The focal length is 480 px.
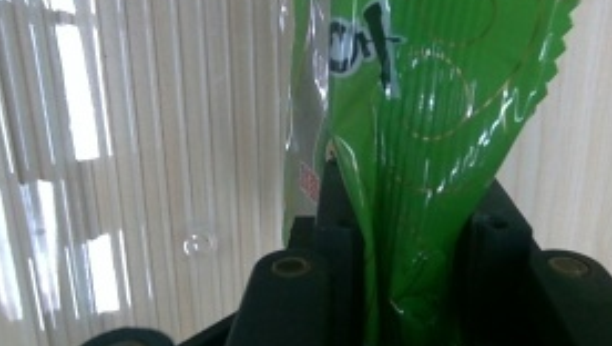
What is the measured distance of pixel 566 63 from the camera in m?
0.225

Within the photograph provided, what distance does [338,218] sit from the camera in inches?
3.09

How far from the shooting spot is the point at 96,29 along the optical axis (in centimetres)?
20.3

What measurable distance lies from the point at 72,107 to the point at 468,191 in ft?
0.615

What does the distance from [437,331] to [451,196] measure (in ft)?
0.083

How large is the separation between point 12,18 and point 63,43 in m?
0.019

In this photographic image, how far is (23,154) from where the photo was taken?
0.216 m

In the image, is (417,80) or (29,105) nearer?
(417,80)

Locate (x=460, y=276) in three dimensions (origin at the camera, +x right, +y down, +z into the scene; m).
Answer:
(0.026, 0.017, 0.078)

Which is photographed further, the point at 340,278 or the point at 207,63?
the point at 207,63

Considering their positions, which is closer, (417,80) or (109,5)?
(417,80)

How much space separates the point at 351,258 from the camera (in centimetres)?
7.5

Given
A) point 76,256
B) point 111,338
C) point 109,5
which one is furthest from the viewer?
point 76,256

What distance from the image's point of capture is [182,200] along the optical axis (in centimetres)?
22.8

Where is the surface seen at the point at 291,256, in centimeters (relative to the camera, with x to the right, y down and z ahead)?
(-0.2, 1.3, 7.5)

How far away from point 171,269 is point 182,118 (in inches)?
2.89

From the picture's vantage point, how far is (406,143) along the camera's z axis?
7.1 centimetres

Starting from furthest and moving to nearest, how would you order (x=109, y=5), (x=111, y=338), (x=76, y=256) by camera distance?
(x=76, y=256), (x=109, y=5), (x=111, y=338)

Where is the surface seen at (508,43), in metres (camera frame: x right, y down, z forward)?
(0.028, -0.018, 0.064)

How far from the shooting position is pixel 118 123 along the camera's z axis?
0.215 m

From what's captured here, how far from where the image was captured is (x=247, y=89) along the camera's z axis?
216 millimetres

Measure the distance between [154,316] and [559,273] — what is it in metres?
0.215
